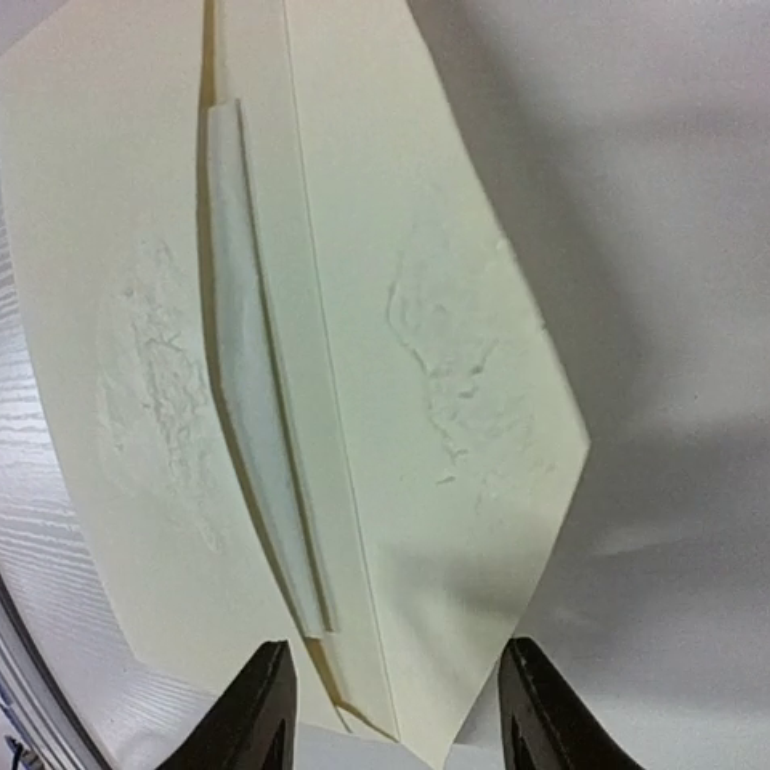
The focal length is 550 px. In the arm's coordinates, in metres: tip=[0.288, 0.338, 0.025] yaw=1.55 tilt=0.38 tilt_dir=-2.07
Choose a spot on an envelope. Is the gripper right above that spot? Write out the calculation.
Envelope: at (318, 432)
Where the gripper would land: (439, 581)
Offset right in the picture ≈ -0.029 m
Offset up in the picture ≈ 0.033 m
Picture right, in the arm's axes = (cos(yaw), sin(yaw)) = (cos(1.55), sin(1.55)) = (0.021, 1.000)
Picture up, in the arm's axes = (-sin(yaw), cos(yaw)) = (-1.000, 0.021)
Move = offset right × picture right + offset up × picture up = -0.029 × (0.021, 1.000) + 0.033 × (-1.000, 0.021) = (-0.034, -0.028) m
New position = tip + move = (0.288, 0.338) + (-0.034, -0.028) = (0.254, 0.310) m
Distance to move = √((-0.034)² + (-0.028)²) = 0.044 m
Lined up (within 0.02 m)? 0.044 ≥ 0.02, so no
